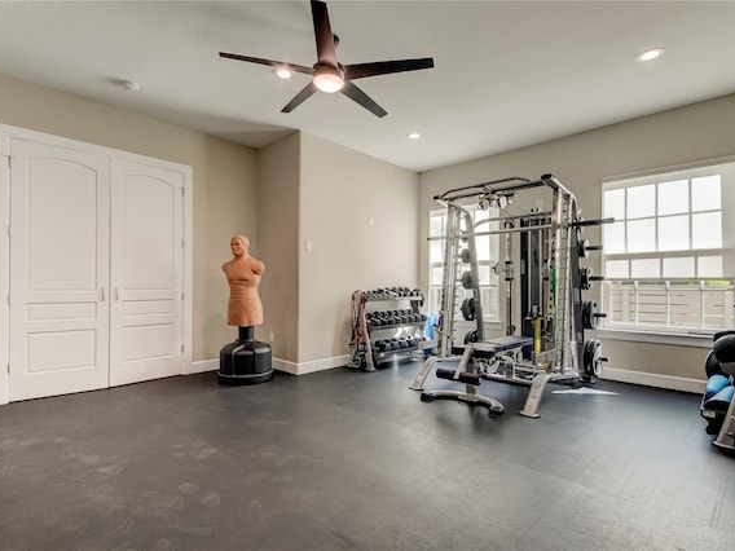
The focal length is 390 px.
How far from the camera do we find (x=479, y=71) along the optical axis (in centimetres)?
359

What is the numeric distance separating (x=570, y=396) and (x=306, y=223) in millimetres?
3545

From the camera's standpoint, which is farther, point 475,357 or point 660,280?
point 660,280

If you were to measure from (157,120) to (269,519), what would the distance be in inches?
179

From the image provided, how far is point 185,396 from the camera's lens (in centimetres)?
388

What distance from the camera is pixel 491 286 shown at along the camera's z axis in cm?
605

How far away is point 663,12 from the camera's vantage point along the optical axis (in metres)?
2.83

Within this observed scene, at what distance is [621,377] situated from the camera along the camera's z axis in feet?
15.3

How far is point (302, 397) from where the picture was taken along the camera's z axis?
3.88m

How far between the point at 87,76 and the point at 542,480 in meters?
4.91

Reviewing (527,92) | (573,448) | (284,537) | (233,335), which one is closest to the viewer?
(284,537)

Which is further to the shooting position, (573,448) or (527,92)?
(527,92)

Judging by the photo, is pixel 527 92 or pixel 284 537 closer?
pixel 284 537

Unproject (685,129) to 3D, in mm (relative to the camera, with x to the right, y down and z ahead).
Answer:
(3400, -1561, 4317)

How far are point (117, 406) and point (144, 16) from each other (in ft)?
10.6

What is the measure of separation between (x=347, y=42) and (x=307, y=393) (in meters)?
3.24

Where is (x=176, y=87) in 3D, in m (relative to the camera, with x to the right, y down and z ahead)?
(-1.89, -1.86, 3.81)

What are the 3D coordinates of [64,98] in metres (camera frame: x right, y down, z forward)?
(-3.11, -1.81, 3.91)

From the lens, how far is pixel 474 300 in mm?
4678

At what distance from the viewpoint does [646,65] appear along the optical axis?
351 cm

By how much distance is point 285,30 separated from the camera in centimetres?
296

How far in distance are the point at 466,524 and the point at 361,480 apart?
0.63 meters

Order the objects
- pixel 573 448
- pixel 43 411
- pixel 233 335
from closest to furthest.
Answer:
pixel 573 448 → pixel 43 411 → pixel 233 335
